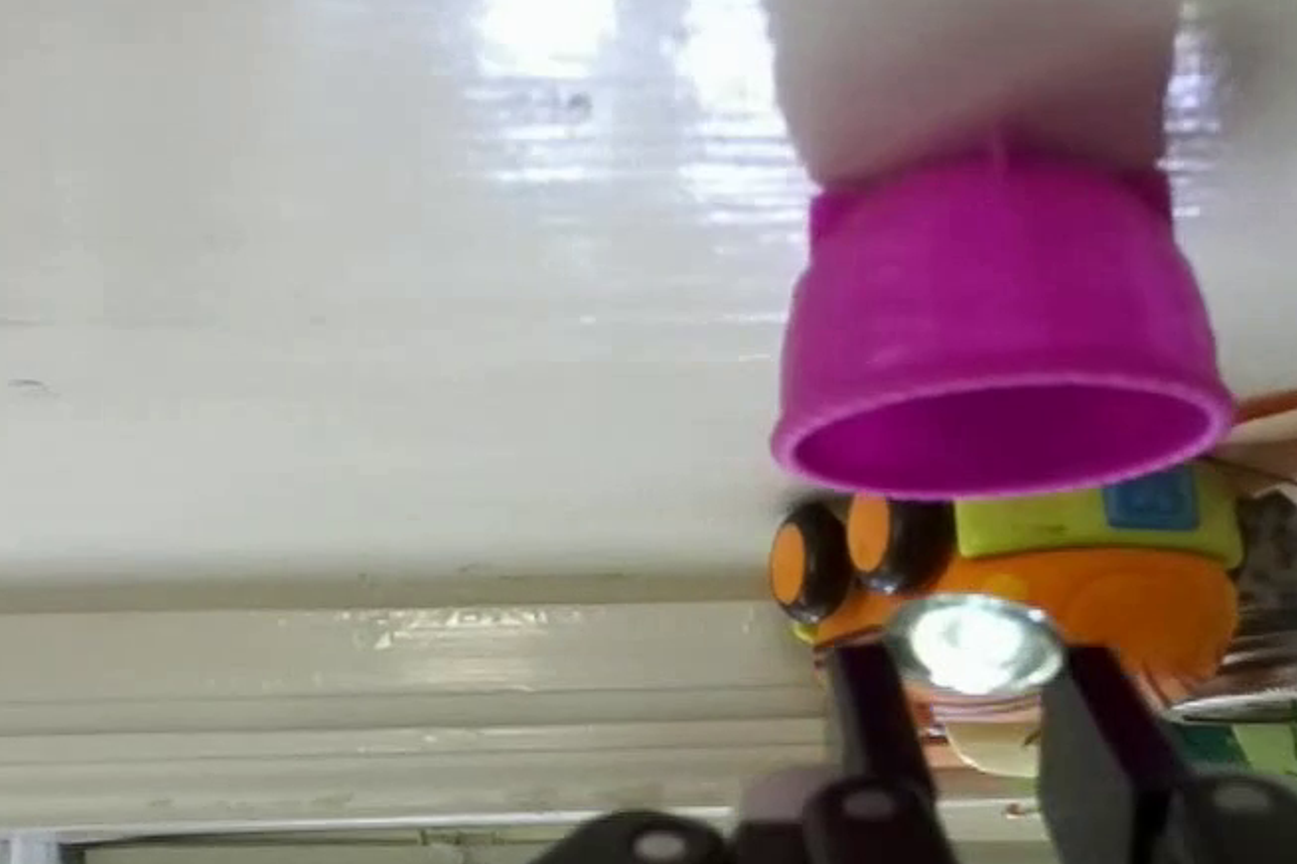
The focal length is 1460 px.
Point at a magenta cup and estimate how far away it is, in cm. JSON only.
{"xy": [1002, 354], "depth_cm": 16.3}
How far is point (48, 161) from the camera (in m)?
0.178
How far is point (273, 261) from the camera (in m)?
0.209
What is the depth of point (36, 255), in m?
0.205
